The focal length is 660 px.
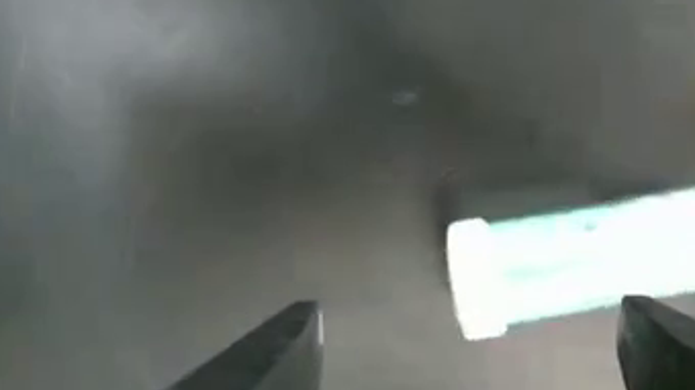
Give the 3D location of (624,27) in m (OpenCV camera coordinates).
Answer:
(0.065, -0.039, 0.150)

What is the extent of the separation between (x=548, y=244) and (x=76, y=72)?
111 mm

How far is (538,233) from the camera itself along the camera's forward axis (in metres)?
0.138

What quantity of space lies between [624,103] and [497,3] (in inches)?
1.53

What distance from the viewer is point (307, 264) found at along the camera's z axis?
0.164 meters

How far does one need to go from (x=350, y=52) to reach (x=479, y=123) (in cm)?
3.4

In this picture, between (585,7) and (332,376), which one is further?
(332,376)

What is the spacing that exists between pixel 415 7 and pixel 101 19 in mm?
70

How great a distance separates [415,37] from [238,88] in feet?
0.139

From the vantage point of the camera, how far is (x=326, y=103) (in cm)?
15.6

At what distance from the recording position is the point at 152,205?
0.533 ft

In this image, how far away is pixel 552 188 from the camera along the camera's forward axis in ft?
0.519

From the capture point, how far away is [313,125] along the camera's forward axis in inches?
6.19

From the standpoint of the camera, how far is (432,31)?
0.152 metres

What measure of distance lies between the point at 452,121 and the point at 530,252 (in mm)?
38

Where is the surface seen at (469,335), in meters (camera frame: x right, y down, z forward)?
(0.032, 0.036, 0.167)

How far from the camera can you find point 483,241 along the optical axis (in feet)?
0.456

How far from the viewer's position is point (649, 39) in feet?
0.492

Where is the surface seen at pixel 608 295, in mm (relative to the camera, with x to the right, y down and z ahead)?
(57, 22, 138)
